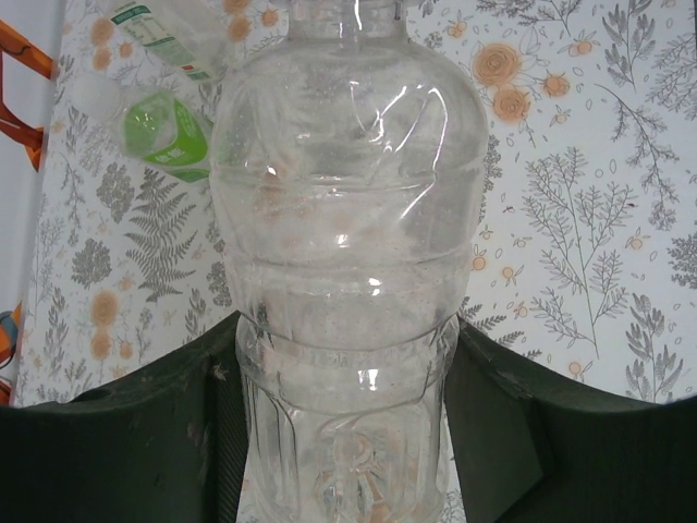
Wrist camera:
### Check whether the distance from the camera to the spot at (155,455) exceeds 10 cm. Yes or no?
No

